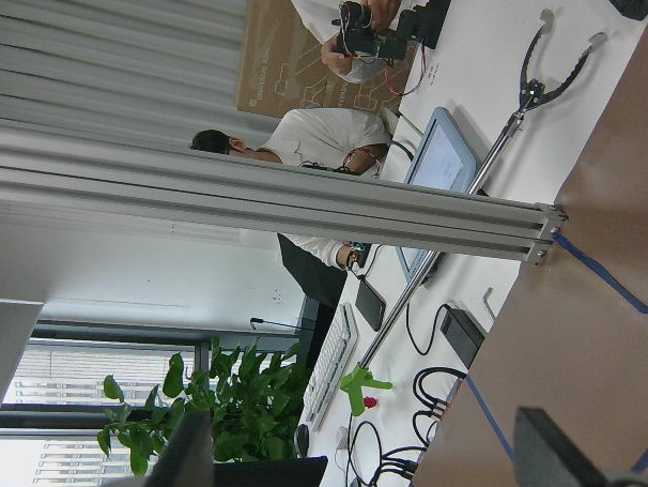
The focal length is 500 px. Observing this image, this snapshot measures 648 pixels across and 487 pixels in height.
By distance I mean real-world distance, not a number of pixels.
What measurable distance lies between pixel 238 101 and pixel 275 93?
20.7cm

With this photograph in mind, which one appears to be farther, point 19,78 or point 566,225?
point 19,78

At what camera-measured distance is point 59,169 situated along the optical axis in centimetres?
40.4

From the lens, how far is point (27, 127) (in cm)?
39.7

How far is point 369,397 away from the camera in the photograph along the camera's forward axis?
1.160 metres

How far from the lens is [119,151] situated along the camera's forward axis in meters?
0.413

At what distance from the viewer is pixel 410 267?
38.97 inches

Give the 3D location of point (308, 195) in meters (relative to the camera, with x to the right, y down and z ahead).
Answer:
(-0.015, -0.045, 0.468)

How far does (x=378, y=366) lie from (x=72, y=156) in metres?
0.891

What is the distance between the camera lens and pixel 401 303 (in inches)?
35.92

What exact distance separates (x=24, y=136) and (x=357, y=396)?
84.2 cm

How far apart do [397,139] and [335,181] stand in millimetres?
753

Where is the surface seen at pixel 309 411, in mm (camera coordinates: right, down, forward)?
(-45, 520, 1544)

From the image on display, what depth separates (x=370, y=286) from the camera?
1.236 meters

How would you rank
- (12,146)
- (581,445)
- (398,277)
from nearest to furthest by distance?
(12,146) < (581,445) < (398,277)

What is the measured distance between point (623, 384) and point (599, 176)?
0.204 metres

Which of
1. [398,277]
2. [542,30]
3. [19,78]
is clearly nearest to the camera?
[542,30]

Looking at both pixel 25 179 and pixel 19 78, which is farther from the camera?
pixel 19 78

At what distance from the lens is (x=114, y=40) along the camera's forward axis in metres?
2.979

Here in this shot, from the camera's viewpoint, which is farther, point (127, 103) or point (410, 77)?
point (127, 103)

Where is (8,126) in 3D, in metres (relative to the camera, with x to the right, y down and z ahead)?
(-0.251, -0.093, 0.392)

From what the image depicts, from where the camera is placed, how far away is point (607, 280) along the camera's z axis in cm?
48.2

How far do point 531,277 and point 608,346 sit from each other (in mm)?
125
